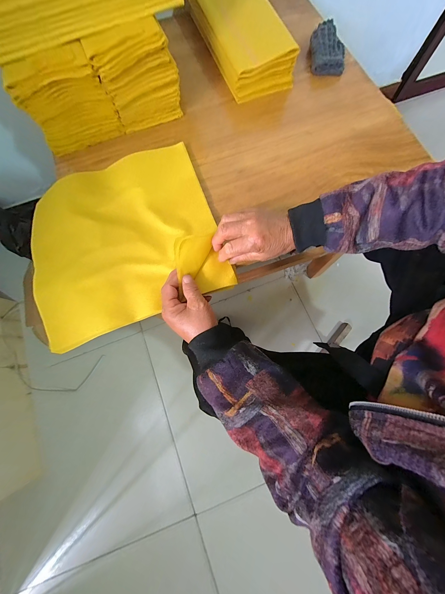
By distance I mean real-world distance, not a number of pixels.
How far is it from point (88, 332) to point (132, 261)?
125 millimetres

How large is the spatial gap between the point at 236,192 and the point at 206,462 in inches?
31.05

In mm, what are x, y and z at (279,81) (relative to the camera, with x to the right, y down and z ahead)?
(113, -430, 426)

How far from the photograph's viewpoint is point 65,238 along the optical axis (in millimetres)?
349

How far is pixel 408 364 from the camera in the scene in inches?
8.99

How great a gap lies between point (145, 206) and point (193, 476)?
78.3 centimetres

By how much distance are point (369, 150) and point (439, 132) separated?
1.490 m

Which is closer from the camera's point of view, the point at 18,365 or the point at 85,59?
the point at 85,59

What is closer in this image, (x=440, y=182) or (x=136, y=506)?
(x=440, y=182)

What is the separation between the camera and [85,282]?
33.4cm

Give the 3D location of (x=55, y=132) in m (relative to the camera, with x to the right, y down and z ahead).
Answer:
(-0.300, -0.295, 0.384)

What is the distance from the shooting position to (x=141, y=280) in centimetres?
34.1

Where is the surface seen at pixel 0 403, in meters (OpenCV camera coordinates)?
(-0.671, 0.324, 0.648)

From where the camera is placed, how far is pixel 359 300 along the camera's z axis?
2.653 ft

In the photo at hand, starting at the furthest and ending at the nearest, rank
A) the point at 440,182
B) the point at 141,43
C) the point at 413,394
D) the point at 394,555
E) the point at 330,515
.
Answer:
the point at 141,43 > the point at 440,182 > the point at 413,394 > the point at 330,515 > the point at 394,555

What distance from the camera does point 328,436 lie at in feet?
0.773

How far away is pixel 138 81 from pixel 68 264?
1.080ft

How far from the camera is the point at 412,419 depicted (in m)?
0.175

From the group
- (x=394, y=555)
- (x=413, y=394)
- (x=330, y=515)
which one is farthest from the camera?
(x=413, y=394)

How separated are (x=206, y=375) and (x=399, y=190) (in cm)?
32.6

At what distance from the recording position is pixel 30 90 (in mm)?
326

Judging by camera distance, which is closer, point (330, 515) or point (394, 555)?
point (394, 555)

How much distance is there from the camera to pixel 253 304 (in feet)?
2.644
